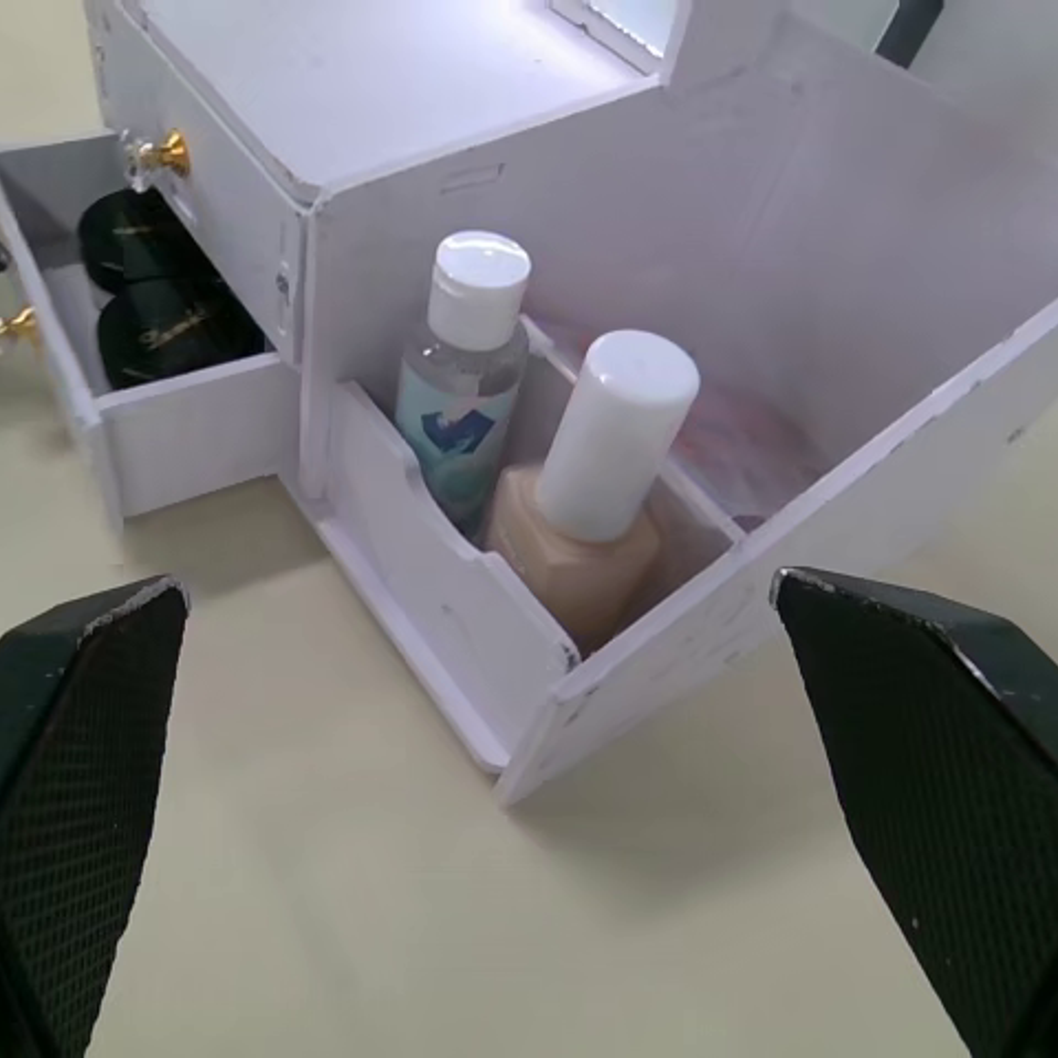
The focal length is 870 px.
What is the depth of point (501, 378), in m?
0.222
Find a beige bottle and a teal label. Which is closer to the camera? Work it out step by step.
Beige bottle: at (569, 527), depth: about 20.7 cm
Teal label: at (457, 430), depth: about 23.0 cm
Compare the depths: 20.7 < 23.0
Answer: beige bottle
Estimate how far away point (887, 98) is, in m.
0.262
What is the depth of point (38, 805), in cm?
6.2
